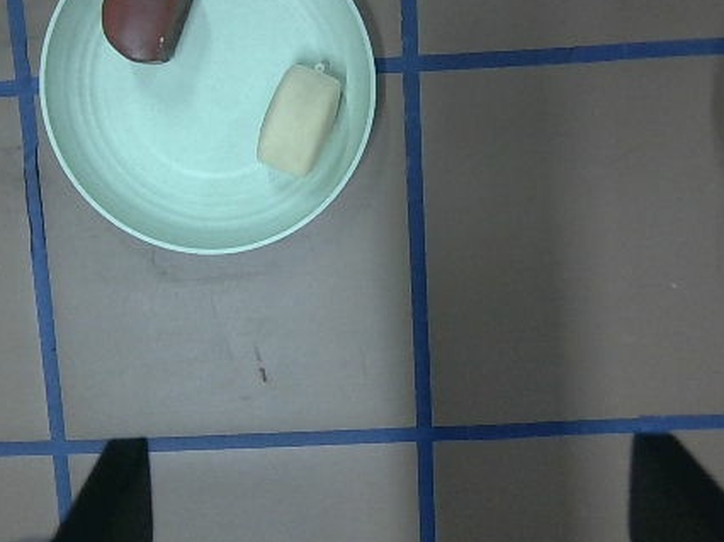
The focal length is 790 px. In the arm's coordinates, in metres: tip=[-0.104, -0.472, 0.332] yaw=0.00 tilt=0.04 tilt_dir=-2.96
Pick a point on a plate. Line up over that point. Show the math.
Plate: pixel (155, 143)
Spot straight below the gripper: (365, 203)
Offset right in the image ≈ -0.131 m
Offset up in the image ≈ 0.038 m
Image right, in the arm's axes = (cos(yaw), sin(yaw)) = (cos(0.00), sin(0.00)) = (1.000, 0.000)
Image up, in the arm's axes = (-sin(yaw), cos(yaw)) = (0.000, 1.000)
Move = offset right × image right + offset up × image up = -0.131 × (1.000, 0.000) + 0.038 × (0.000, 1.000) = (-0.131, 0.038) m
New position = tip + move = (-0.104, -0.472) + (-0.131, 0.038) = (-0.235, -0.434) m
Length of the move = √((-0.131)² + 0.038²) = 0.136 m
Lined up already (within 0.02 m)? 0.136 ≥ 0.02, so no
